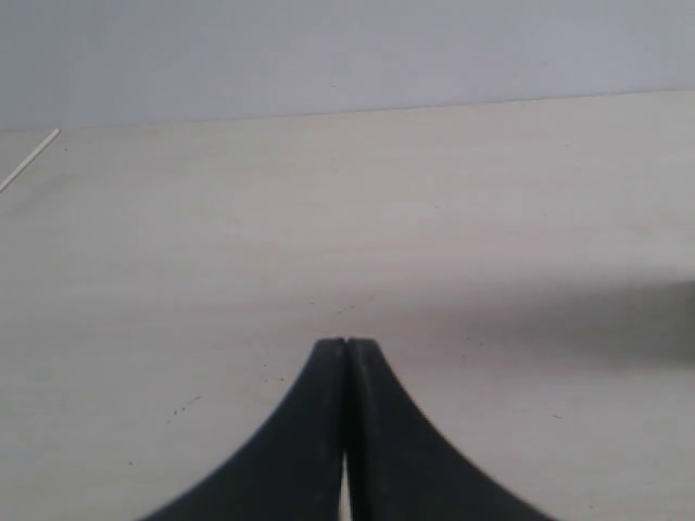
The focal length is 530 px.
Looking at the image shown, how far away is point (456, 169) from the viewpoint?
1.738 ft

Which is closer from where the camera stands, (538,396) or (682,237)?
(538,396)

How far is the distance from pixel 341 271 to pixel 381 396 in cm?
32.6

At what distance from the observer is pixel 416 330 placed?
0.361 m

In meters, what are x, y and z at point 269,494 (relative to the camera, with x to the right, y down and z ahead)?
(-0.009, 0.030, 0.062)

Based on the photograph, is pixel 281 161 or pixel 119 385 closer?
pixel 119 385

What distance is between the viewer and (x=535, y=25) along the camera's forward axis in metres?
0.612

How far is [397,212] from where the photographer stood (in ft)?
1.566

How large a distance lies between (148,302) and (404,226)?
214 mm

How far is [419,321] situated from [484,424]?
86 mm

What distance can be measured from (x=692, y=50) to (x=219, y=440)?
0.668m

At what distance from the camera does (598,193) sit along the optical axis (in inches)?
18.85

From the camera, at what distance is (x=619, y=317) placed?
35.8 centimetres

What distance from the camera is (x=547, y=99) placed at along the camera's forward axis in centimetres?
65.1

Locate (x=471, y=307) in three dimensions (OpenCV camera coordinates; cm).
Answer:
(8.8, 5.0, 37.4)

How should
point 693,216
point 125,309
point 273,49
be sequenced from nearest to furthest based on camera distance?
point 125,309, point 693,216, point 273,49

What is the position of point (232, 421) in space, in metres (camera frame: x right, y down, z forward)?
(-0.066, 0.108, 0.314)

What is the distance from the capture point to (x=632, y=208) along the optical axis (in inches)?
17.94

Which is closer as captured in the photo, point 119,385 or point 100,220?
point 119,385

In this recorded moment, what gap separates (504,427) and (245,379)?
0.514 feet

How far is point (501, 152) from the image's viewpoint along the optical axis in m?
0.552

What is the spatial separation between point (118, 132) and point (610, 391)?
1.929 feet

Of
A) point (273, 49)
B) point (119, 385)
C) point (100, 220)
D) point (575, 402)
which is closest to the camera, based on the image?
point (575, 402)
